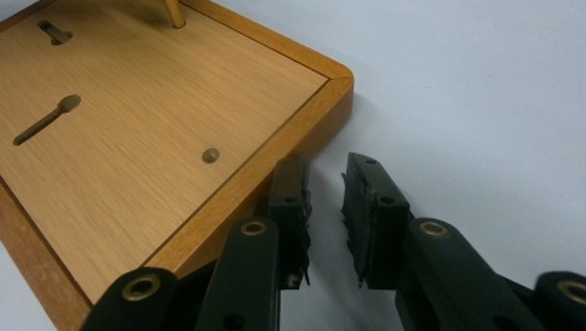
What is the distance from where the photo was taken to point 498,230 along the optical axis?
0.10 m

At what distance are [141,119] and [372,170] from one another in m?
0.09

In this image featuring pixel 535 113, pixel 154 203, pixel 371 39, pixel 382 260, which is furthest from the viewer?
pixel 371 39

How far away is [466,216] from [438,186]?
1.4 cm

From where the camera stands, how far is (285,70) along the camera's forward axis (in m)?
0.12

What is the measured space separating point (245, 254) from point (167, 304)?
0.59 inches

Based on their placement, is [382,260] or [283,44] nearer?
[382,260]

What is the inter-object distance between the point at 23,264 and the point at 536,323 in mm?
125

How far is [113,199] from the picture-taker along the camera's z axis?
0.10 meters

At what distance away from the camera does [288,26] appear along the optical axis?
0.550 ft

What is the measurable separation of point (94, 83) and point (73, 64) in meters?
0.02

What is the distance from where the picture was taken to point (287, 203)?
0.07 metres

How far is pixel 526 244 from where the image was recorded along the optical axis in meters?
0.10

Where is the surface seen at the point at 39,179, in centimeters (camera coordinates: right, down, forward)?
(-8.8, 0.5, 10.7)

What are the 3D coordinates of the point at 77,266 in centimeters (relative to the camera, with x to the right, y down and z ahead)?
(-6.3, 2.9, 9.0)

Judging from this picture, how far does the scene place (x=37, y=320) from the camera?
103 mm

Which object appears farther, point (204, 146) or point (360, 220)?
point (204, 146)

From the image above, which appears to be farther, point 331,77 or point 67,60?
point 67,60

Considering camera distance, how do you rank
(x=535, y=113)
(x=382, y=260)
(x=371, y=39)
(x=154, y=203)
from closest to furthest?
(x=382, y=260) → (x=154, y=203) → (x=535, y=113) → (x=371, y=39)

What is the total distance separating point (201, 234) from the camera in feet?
0.30

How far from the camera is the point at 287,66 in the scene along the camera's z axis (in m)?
0.12

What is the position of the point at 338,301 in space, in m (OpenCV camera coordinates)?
(0.014, 0.042, 0.096)

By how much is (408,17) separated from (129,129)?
5.67 inches
